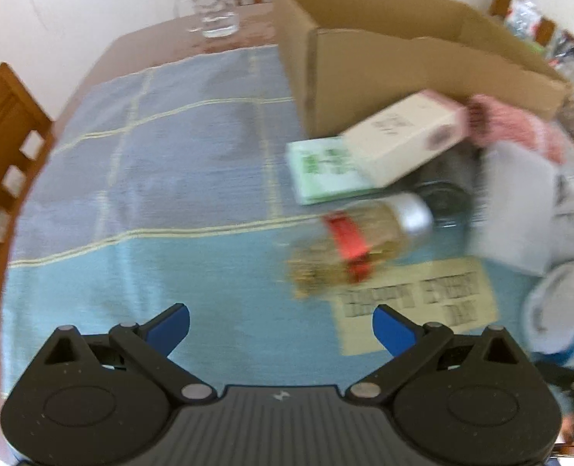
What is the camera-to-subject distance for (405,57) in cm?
15.4

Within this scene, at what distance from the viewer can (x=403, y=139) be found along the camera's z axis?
15.6cm

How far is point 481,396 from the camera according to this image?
49mm

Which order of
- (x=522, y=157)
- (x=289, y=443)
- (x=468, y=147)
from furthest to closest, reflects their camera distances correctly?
(x=468, y=147)
(x=522, y=157)
(x=289, y=443)

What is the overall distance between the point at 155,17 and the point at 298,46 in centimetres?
107.6

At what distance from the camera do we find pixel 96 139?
0.259m

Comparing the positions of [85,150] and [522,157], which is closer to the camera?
[522,157]

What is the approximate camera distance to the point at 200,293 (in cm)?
17.4

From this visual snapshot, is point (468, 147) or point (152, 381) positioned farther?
point (468, 147)

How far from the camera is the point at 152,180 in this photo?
0.716ft

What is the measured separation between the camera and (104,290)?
6.75 inches

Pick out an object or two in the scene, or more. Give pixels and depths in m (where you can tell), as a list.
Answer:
- counter [145, 45]: 0.405 m
- green tissue pack [323, 170]: 0.196 m
- glass mug [211, 14]

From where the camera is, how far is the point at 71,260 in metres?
0.186

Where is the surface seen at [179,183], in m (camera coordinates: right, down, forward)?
(-0.085, -0.039, 0.215)

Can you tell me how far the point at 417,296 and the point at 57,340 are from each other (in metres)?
0.193

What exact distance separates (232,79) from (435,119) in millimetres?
236

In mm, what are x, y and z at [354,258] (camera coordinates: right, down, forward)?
(34, 13, 144)

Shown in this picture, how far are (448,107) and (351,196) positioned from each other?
3.82 inches
